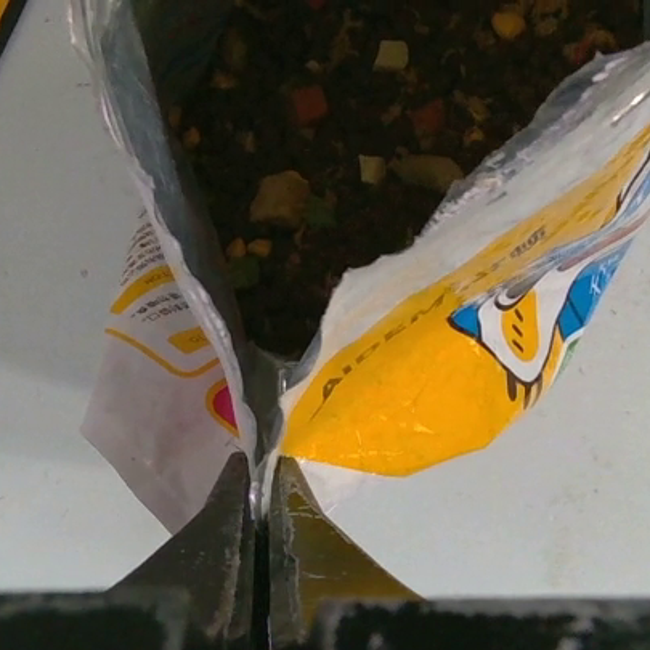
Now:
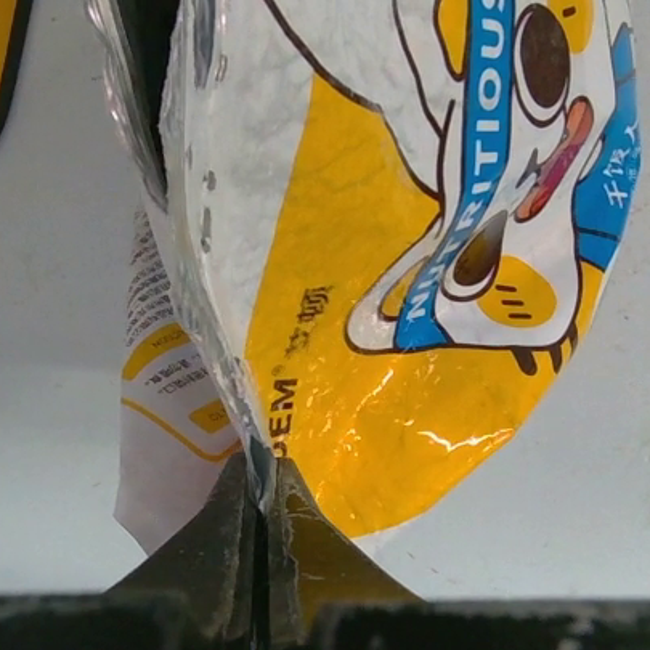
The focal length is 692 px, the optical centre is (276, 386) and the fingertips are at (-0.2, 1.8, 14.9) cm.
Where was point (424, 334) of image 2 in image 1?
[469, 320]
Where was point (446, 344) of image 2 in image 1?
[476, 337]
